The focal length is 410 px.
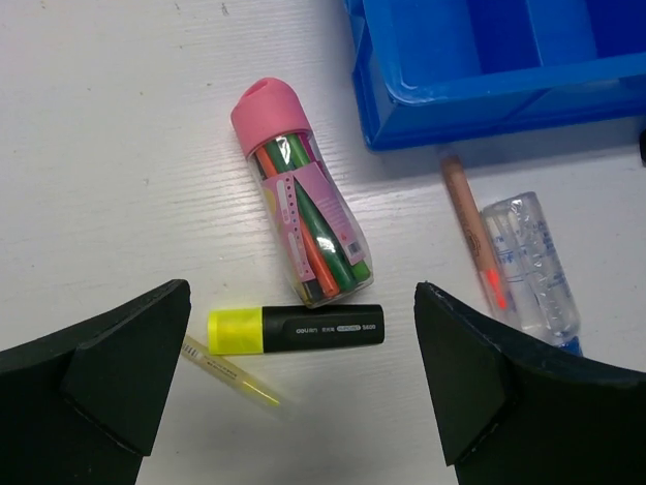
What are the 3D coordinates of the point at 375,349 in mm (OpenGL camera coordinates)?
(33, -66, -253)

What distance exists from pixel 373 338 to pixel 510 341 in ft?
0.51

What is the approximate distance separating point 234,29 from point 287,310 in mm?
186

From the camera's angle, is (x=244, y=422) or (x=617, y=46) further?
(x=617, y=46)

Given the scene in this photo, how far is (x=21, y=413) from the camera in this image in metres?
0.06

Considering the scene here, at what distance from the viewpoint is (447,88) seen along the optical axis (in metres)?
0.18

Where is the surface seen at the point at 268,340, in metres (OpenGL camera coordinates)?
(-0.032, -0.057, -0.234)

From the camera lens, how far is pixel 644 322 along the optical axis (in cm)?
26.6

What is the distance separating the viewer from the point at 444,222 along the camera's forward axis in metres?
0.26

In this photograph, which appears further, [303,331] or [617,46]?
[617,46]

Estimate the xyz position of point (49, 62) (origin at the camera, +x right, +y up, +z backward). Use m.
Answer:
(-0.176, 0.115, -0.255)

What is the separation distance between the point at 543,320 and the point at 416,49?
0.19 m

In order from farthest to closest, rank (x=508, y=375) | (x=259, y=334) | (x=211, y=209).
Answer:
1. (x=211, y=209)
2. (x=259, y=334)
3. (x=508, y=375)

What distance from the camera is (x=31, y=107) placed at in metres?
0.25

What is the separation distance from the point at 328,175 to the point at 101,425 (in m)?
0.17

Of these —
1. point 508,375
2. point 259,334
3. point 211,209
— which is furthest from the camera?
point 211,209

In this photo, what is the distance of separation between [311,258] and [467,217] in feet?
0.36

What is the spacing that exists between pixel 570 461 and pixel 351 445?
0.20m

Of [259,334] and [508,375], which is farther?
[259,334]

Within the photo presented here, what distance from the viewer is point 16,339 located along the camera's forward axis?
0.785 feet

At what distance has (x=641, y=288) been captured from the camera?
0.878 ft

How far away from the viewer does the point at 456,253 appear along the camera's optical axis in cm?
26.2

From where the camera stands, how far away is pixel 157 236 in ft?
0.82
